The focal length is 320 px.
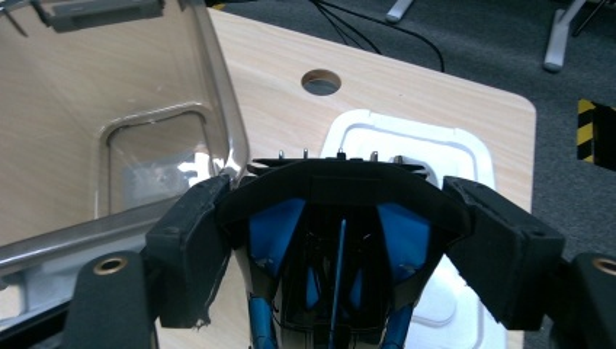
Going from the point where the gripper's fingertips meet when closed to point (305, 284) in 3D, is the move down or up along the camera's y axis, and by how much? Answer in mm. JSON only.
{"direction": "down", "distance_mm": 26}

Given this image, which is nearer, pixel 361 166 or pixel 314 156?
pixel 361 166

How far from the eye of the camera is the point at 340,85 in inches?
15.35

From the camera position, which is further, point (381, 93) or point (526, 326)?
point (381, 93)

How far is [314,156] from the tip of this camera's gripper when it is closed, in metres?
0.218

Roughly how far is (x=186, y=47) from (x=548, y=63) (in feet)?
5.209

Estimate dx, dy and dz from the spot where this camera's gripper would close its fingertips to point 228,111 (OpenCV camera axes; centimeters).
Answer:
(-5.5, -4.3, 7.1)

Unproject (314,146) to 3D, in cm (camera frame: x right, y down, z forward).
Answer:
(0.8, -3.0, 33.6)

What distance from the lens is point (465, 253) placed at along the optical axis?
0.082 meters

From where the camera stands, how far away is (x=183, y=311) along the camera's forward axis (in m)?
0.067

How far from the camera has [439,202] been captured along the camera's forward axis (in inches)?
2.97

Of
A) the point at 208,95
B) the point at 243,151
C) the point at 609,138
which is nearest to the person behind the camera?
the point at 243,151

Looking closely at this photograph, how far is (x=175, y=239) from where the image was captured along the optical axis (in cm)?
6.3

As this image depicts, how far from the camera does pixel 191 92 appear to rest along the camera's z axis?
0.354 meters

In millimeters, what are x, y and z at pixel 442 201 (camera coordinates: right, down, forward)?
(32, 6, 75)

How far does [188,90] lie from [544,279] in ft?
1.180

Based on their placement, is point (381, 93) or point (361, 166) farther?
point (381, 93)

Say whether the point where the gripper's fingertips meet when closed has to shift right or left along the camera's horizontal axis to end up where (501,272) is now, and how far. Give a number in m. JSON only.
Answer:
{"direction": "right", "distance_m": 0.034}

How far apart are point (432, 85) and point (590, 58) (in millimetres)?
1574

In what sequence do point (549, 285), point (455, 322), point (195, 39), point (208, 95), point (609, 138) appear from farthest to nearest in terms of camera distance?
point (609, 138)
point (208, 95)
point (195, 39)
point (455, 322)
point (549, 285)

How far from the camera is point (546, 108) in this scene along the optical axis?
1242 millimetres

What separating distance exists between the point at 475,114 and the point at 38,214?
18.22 inches

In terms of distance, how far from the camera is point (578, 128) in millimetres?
1178

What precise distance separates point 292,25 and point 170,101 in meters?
1.361

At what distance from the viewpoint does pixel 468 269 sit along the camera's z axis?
81 millimetres

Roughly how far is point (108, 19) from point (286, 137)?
19.3 cm

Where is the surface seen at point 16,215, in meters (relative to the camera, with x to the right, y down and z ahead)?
(-0.266, 0.038, 0.287)
